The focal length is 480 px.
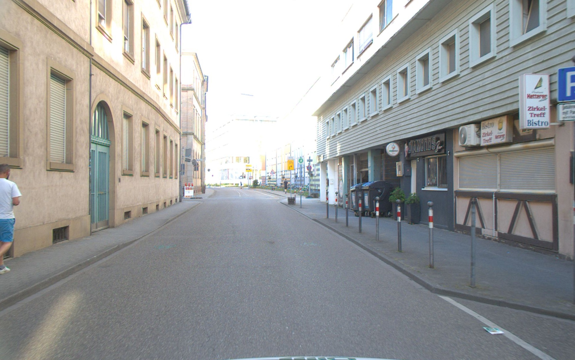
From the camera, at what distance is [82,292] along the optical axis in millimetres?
7124

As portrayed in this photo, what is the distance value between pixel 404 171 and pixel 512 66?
7.97 meters

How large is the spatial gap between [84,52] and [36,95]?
3222mm

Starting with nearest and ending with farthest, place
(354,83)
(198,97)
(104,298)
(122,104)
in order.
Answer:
1. (104,298)
2. (122,104)
3. (354,83)
4. (198,97)

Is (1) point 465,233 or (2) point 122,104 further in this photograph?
(2) point 122,104

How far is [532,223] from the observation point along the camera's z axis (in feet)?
34.7

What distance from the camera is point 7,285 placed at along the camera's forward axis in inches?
282

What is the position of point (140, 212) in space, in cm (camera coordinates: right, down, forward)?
(-628, 139, 2003)

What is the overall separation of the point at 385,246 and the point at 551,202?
365 cm

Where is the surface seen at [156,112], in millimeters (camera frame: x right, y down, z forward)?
(-6526, -2952, 23179)

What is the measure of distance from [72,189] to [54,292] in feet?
18.6

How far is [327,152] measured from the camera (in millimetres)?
33118

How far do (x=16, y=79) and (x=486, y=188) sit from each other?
11.2 metres

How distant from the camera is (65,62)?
1175cm

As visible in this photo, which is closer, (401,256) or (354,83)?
(401,256)

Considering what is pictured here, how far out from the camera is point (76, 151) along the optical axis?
12.5 m

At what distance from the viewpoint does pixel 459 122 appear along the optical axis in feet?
43.7

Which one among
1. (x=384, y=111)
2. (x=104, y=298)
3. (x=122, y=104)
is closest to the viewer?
(x=104, y=298)

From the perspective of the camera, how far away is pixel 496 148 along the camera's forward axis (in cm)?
1194

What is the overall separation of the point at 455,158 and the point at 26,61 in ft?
36.8

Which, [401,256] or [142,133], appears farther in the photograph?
[142,133]

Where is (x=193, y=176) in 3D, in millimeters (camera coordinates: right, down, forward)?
(-9845, -66, 47925)

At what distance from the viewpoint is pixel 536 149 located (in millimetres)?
10489
